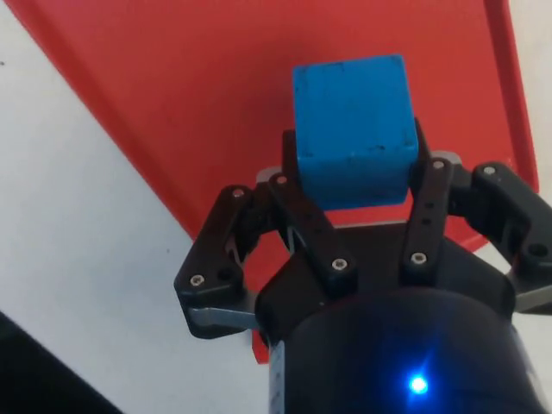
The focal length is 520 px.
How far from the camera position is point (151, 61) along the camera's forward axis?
0.332 meters

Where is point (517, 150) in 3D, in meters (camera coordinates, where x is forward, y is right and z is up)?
(0.383, 0.174, 0.048)

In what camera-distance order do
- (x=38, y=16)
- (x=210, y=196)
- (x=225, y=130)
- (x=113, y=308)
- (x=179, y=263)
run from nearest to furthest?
1. (x=38, y=16)
2. (x=225, y=130)
3. (x=210, y=196)
4. (x=179, y=263)
5. (x=113, y=308)

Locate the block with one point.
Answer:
(353, 131)

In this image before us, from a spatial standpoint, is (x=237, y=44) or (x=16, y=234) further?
(x=16, y=234)

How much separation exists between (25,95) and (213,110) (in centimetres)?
12.2

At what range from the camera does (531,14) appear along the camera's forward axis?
32.3cm

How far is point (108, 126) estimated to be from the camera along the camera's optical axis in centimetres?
34.5

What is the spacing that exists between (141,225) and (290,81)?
17.2cm

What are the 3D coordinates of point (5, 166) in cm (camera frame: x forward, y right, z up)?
(38.1, -19.6, 3.6)

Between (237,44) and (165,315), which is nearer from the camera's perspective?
(237,44)

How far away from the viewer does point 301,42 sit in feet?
1.078

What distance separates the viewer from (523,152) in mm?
381

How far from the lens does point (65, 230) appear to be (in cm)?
42.5

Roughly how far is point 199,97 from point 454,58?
16.8 cm

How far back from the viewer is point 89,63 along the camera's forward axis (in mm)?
330

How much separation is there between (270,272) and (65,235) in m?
0.171

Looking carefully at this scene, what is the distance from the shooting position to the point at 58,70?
0.315 meters
